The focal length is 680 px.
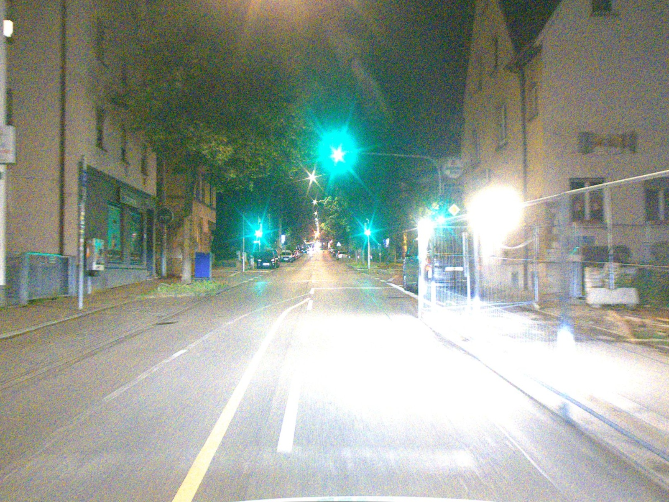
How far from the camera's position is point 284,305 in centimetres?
1892

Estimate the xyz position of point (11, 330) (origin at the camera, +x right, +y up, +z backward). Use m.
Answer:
(-6.34, -1.49, -13.28)

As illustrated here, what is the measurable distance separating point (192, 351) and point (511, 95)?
17.7 meters

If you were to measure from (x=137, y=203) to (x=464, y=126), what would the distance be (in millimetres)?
15457

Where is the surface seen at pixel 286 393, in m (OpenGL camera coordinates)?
(-0.50, -1.43, -7.13)

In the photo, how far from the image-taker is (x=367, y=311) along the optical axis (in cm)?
1702

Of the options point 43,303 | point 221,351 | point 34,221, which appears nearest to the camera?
point 221,351

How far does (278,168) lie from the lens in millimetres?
28649

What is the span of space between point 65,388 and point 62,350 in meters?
3.67

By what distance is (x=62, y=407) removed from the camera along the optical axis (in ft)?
23.0

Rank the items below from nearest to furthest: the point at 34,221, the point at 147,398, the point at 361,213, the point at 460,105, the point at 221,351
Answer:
the point at 147,398, the point at 221,351, the point at 34,221, the point at 460,105, the point at 361,213

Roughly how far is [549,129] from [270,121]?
1059cm

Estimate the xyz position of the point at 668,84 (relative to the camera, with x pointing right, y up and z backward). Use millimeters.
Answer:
(10458, 4966, -21079)

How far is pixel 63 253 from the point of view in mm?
22176

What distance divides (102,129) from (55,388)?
18641 millimetres

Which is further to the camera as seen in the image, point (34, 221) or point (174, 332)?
point (34, 221)

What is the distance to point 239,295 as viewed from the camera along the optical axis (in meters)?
24.4

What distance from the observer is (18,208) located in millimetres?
22213

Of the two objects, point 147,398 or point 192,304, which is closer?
point 147,398

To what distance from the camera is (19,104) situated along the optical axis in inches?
879

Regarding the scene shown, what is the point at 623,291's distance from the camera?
53.0 ft

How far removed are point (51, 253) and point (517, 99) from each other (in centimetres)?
1666

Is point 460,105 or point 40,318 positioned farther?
point 460,105
